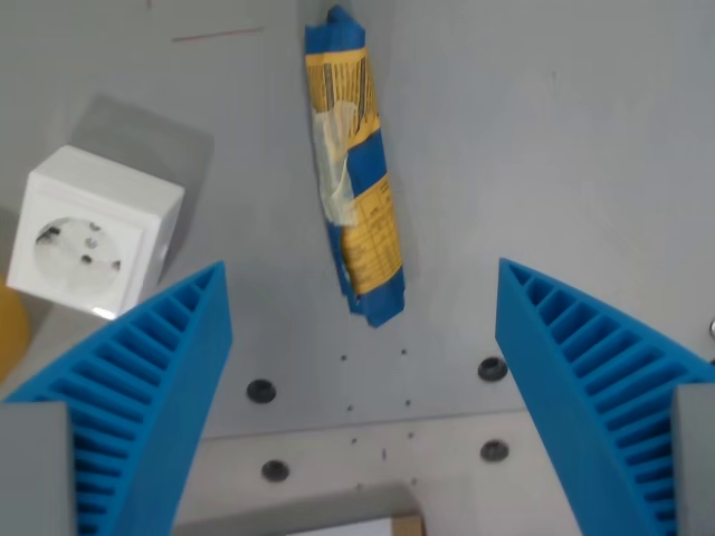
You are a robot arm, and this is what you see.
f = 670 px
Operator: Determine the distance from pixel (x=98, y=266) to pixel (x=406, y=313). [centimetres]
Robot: Approx. 16.8 centimetres
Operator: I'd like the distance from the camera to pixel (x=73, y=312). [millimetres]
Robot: Approx. 391 millimetres
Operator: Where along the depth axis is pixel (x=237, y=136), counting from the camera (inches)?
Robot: Approx. 13.7 inches
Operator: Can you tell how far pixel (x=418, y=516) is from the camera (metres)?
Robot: Approx. 0.443 metres
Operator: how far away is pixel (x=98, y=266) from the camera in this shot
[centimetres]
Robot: Approx. 33.8 centimetres
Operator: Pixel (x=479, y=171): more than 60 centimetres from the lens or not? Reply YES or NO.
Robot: NO
